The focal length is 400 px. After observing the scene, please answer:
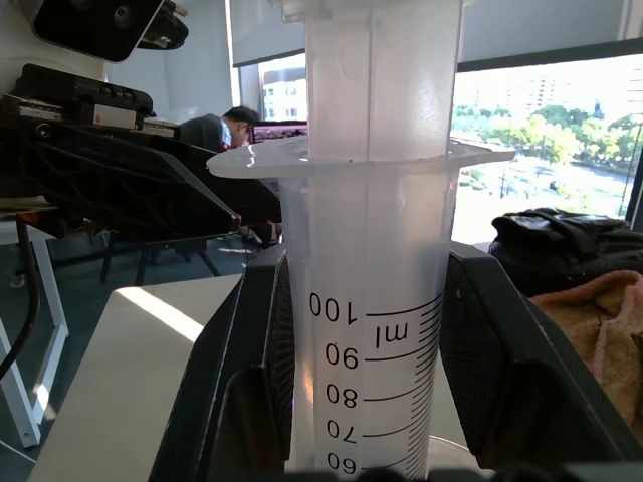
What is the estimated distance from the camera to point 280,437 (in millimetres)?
69

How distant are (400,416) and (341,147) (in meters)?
0.059

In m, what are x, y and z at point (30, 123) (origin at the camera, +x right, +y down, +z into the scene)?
(-0.085, -0.035, 0.116)

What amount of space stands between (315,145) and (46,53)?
4.67 inches

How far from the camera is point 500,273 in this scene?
0.241ft

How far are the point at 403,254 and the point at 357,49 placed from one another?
3.6 centimetres

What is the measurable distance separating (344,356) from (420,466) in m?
0.043

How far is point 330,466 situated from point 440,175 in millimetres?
70

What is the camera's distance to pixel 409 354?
81 millimetres

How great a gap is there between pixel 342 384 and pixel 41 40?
0.484 ft

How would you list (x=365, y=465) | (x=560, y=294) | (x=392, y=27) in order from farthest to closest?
(x=560, y=294), (x=365, y=465), (x=392, y=27)

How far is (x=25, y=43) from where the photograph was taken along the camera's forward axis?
0.430ft

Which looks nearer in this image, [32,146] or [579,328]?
[32,146]

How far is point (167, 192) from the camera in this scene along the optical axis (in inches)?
4.06

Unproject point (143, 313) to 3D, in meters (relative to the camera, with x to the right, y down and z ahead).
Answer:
(-0.222, 0.093, 0.500)

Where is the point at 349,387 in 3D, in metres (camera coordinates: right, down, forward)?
(0.007, 0.031, 0.083)

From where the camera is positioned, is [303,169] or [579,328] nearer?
[303,169]

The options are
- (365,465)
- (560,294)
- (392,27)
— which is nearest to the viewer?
(392,27)

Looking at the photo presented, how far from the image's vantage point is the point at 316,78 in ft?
0.230

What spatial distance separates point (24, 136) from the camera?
4.60 inches

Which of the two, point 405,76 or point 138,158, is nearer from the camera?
point 405,76

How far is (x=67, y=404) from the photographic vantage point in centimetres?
34.7

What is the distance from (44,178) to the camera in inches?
4.64
